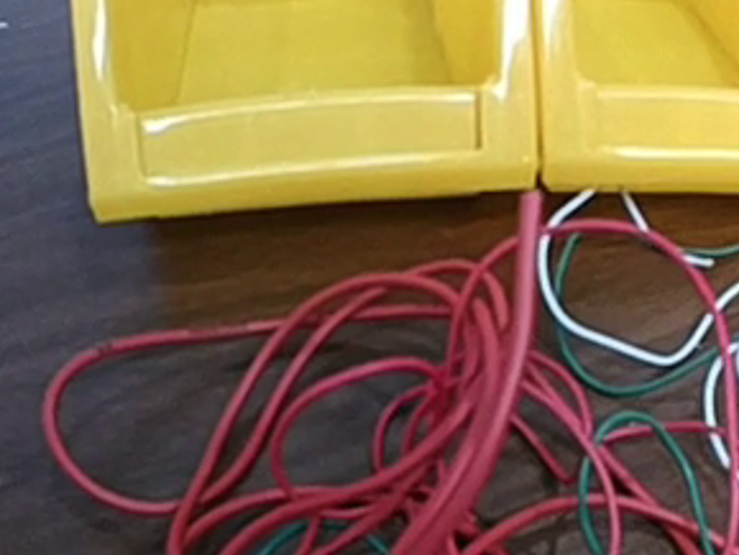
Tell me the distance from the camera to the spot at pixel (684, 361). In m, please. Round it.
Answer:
0.22 m
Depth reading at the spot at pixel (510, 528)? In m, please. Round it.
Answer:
0.17 m
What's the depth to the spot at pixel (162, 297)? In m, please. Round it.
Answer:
0.24 m
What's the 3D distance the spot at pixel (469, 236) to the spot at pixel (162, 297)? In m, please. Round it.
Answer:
0.09 m
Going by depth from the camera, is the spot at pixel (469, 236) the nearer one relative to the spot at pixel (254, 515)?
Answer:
no
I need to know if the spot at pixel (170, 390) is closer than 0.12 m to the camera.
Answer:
no
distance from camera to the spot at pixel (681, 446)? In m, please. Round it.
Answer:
0.20 m
